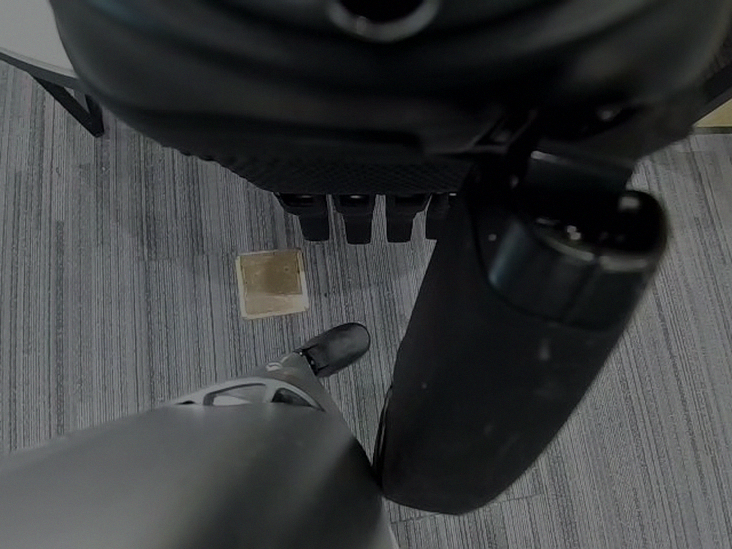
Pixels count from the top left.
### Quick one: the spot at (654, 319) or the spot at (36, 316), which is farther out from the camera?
The spot at (654, 319)

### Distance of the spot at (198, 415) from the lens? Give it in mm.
Approx. 90 mm

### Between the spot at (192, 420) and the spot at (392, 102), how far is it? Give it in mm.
Approx. 86 mm

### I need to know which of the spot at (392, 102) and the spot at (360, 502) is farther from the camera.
The spot at (360, 502)

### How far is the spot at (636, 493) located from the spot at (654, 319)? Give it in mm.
Approx. 325 mm

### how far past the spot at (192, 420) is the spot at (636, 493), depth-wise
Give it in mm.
Approx. 539 mm

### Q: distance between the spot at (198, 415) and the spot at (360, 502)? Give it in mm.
Approx. 47 mm

